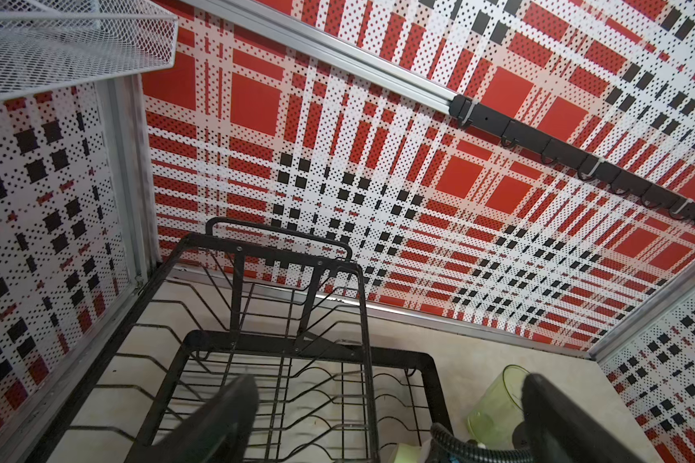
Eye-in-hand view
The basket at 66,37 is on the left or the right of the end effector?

left

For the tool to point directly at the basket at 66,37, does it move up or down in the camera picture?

up

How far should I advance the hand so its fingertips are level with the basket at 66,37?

approximately 24.1 cm

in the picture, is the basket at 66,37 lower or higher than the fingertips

higher

